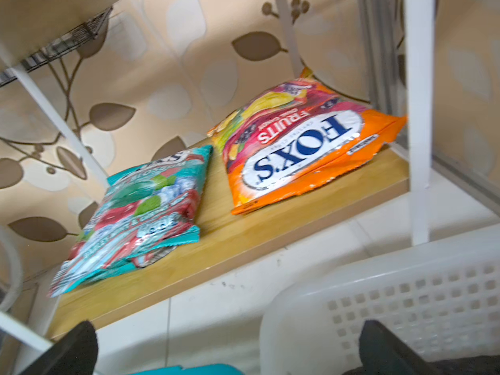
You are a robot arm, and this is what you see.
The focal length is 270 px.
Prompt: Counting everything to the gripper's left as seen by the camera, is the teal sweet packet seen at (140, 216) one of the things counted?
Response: yes

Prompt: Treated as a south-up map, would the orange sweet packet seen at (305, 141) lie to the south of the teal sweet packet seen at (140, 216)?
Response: yes

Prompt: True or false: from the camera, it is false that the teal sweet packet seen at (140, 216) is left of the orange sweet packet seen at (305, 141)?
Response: false

